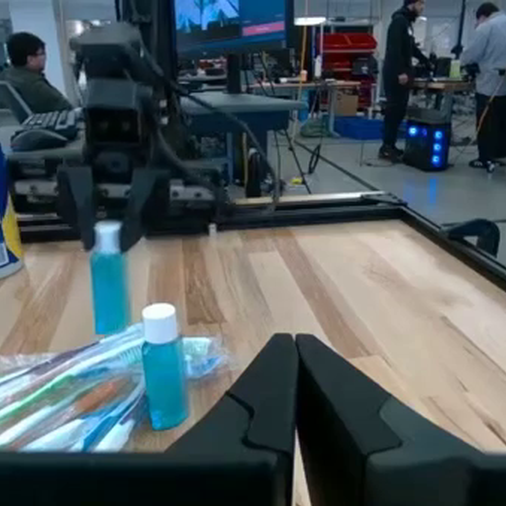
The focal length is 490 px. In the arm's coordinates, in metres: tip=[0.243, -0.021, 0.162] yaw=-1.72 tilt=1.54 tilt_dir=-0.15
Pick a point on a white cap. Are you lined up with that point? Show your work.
White cap: pixel (160, 323)
Going straight down, the gripper lands: below the image
Gap right in the image ≈ -0.072 m
Gap up in the image ≈ 0.195 m
Image right, in the arm's axes = (cos(yaw), sin(yaw)) = (cos(-1.72), sin(-1.72)) = (-0.149, -0.989)
Image up, in the arm's axes = (-sin(yaw), cos(yaw)) = (0.989, -0.149)
Move = gap right · image right + gap up · image up = -0.072 · (-0.149, -0.989) + 0.195 · (0.989, -0.149) = (0.204, 0.042) m
Target = tip + move = (0.243, -0.021) + (0.204, 0.042) = (0.447, 0.021) m
Length of the move = √(0.204² + 0.042²) = 0.208 m
Lined up (within 0.02 m)? 0.208 ≥ 0.02, so no
